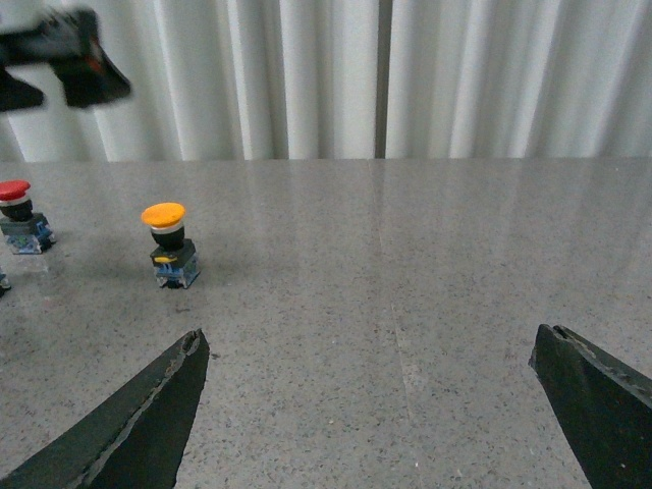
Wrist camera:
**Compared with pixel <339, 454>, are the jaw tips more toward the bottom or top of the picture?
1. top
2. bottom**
1

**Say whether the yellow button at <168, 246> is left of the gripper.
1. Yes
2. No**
1

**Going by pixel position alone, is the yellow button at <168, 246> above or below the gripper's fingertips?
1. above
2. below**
1

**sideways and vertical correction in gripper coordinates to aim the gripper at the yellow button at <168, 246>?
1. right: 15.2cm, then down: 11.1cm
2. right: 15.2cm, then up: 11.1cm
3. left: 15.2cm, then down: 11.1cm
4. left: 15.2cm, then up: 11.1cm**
3

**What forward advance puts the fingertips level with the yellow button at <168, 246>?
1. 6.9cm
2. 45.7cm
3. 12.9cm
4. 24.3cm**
4

